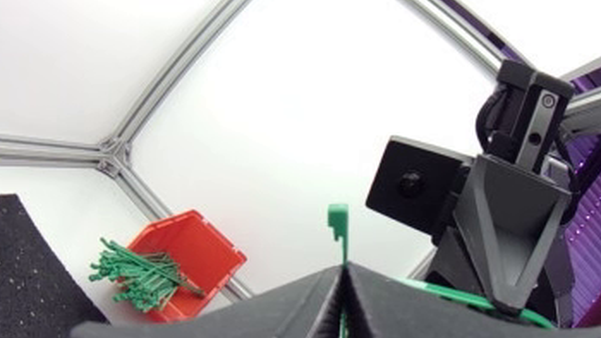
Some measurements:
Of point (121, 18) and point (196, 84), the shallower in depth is point (121, 18).
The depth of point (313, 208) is 32.1 inches.
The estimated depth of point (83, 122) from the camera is 29.1 inches.
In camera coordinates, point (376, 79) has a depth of 31.5 inches.
